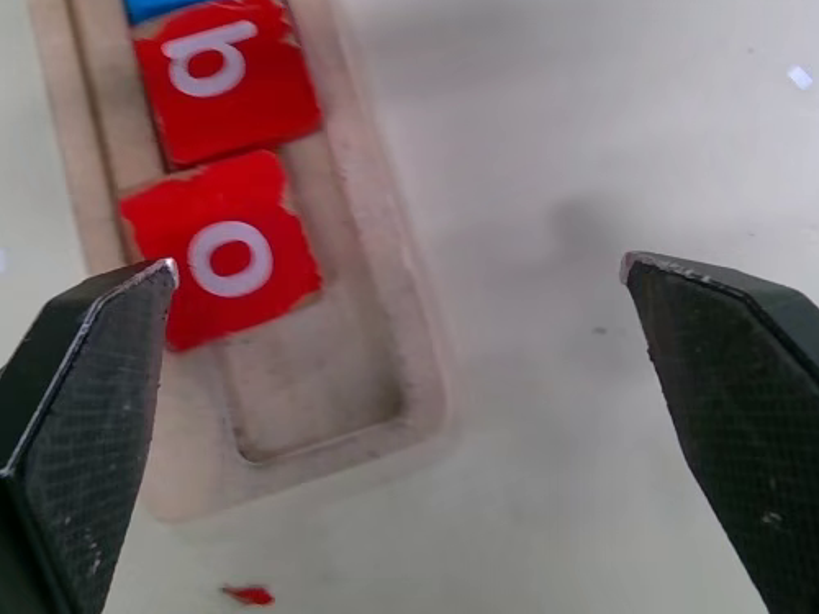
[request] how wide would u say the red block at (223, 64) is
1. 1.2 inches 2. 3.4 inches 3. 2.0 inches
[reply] 1
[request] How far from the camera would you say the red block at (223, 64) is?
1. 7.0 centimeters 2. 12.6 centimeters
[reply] 2
